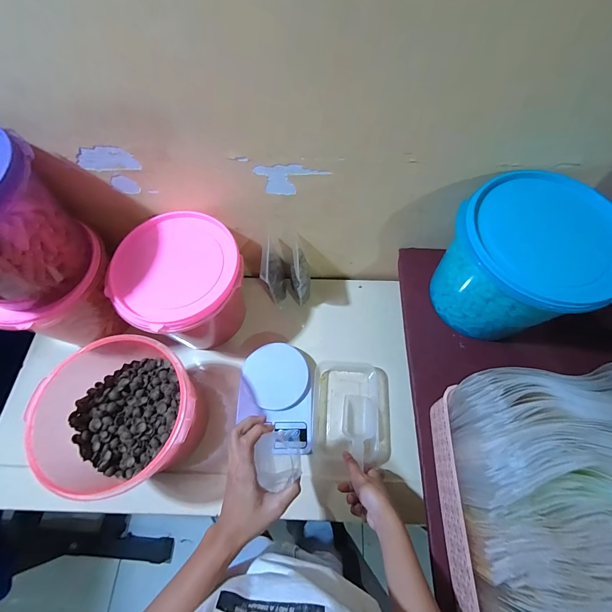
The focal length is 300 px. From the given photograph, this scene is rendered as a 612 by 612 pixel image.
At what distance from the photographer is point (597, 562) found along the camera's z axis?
1.044 ft

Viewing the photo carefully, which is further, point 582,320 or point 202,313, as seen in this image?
point 582,320

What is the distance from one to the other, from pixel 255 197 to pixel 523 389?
47.4 centimetres

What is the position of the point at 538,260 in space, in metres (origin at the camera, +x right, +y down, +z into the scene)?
(0.312, -0.062, 0.408)

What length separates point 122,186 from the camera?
499mm

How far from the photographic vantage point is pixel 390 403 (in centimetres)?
59.2

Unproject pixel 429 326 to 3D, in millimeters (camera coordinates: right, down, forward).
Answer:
(222, 36, 545)

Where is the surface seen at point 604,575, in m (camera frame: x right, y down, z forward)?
(0.309, 0.278, 0.314)

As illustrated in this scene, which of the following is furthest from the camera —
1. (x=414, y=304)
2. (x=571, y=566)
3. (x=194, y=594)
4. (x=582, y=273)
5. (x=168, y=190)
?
(x=414, y=304)

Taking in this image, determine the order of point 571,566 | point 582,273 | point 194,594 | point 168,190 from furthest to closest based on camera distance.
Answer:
point 168,190
point 582,273
point 571,566
point 194,594

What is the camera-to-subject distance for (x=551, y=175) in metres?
0.42

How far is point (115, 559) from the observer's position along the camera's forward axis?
1036mm

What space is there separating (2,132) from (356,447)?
2.214 ft

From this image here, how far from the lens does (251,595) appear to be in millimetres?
278

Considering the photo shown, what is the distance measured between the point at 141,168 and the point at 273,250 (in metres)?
0.25

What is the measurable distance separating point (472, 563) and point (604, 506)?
0.520 ft

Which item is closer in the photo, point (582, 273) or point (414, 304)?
point (582, 273)

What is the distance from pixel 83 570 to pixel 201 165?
6.246ft

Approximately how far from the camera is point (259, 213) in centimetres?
55.1

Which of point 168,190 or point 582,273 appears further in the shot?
point 168,190

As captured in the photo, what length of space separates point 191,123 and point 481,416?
0.51 m

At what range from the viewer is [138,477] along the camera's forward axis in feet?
1.26

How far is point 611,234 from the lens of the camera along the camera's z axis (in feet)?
1.28
